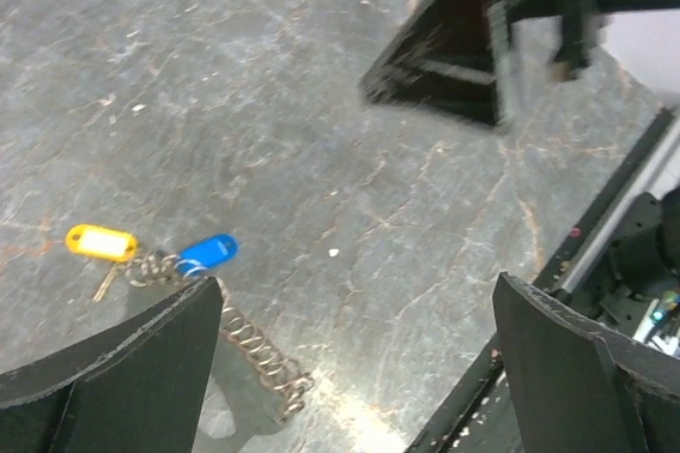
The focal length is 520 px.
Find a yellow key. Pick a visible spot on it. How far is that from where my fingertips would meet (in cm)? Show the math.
Where the fingertips would meet: at (357, 290), depth ≈ 14.9 cm
Yellow key: at (92, 241), depth ≈ 37.7 cm
Ahead = object depth − fingertip depth = 37.7 − 14.9 = 22.8 cm
Right of the fingertips ≈ -19.7 cm
Down from the fingertips ≈ -0.7 cm
Total distance = √(ahead² + right² + down²) = √(22.8² + (-19.7)² + (-0.7)²) = 30.1 cm
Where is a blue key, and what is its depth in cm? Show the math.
Location: (216, 248)
Edge pixels: (177, 267), (236, 242)
Size in pixels = √((236 − 177)² + (267 − 242)²) = 64 px
Physical size ≈ 4.9 cm
Distance = focal length × physical size / size in pixels = 520 × 4.9 / 64 = 39.8 cm
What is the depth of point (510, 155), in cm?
54.0
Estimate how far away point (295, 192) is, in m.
0.448
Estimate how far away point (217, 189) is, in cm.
42.8
